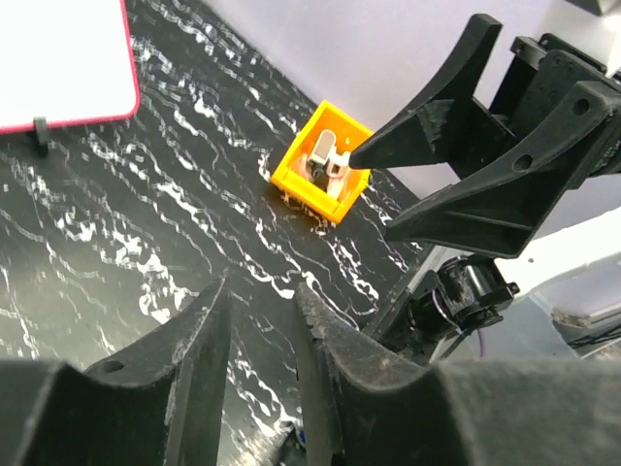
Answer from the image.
- Which is farther out, the point at x=110, y=90 or the point at x=376, y=366?
- Depth comparison of the point at x=110, y=90 and the point at x=376, y=366: the farther is the point at x=110, y=90.
- Along the viewing direction, how far away is the point at x=290, y=359? A rough figure will do.
- The point at x=290, y=359 appears at a camera distance of 49 cm.
- How far does the camera sit from the point at x=283, y=173? A rough figure will do.
- The point at x=283, y=173 appears at a camera distance of 60 cm.
- Is it the point at x=95, y=107 or the point at x=212, y=297 that's farther from the camera?
- Of the pair the point at x=95, y=107 and the point at x=212, y=297, the one farther out is the point at x=95, y=107.
